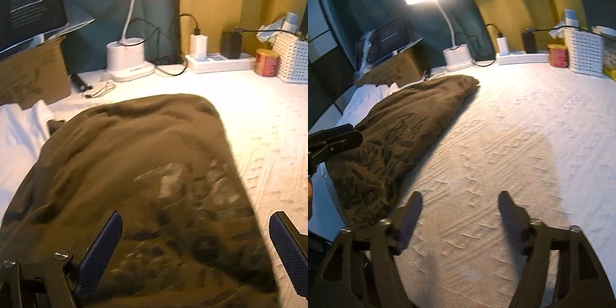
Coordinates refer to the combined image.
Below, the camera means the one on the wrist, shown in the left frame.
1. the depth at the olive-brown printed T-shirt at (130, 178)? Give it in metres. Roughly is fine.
0.20 m
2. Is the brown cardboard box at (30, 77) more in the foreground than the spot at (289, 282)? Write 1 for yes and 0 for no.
0
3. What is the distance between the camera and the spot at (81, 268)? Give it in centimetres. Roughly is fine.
7 cm
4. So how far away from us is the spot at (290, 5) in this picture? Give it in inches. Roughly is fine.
12 in
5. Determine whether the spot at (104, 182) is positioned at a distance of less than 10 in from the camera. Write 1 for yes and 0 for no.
1
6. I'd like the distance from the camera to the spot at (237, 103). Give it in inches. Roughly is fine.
13 in
